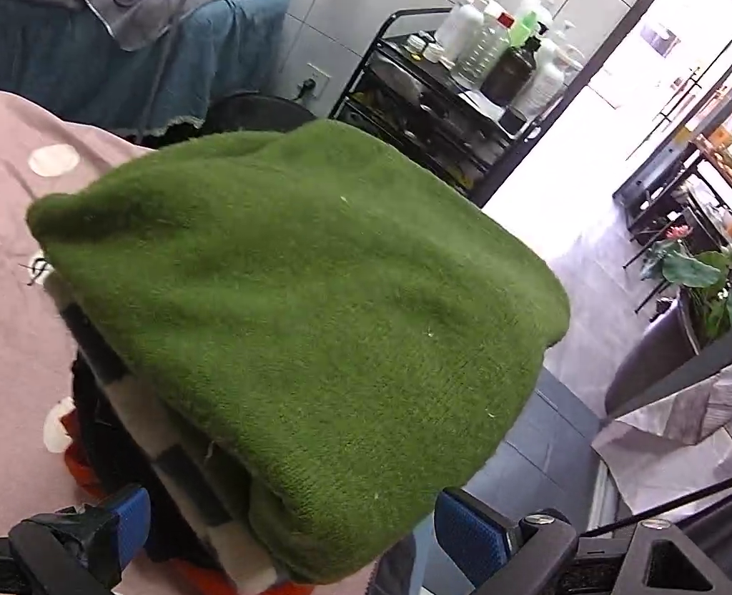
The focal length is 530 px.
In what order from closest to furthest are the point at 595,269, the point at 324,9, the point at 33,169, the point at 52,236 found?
the point at 52,236
the point at 33,169
the point at 324,9
the point at 595,269

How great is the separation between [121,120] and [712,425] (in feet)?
5.288

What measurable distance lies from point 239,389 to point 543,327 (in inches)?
5.93

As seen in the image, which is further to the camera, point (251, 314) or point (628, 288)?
point (628, 288)

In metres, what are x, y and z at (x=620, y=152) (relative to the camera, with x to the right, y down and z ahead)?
(2.042, -1.194, 3.798)

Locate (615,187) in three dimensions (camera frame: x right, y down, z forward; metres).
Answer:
(2.039, -0.936, 3.925)

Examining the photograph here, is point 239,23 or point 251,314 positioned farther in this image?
point 239,23

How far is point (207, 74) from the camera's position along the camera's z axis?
1.094 m

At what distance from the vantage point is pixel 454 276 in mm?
211

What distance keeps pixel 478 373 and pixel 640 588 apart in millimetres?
138

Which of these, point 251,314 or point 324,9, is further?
point 324,9

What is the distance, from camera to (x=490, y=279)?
0.223 m

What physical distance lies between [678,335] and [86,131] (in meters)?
1.913

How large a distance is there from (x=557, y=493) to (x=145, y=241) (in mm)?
1585

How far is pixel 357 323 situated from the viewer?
0.615ft

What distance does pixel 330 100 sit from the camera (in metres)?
1.562

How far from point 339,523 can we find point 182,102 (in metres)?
1.156

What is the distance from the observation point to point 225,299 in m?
0.178

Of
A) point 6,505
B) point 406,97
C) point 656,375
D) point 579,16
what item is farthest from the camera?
point 656,375

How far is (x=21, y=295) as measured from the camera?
0.437 metres

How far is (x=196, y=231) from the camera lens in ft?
0.609

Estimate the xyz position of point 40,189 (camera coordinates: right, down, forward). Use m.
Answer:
(-0.377, -0.139, 0.533)

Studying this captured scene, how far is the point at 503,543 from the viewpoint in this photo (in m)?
0.090
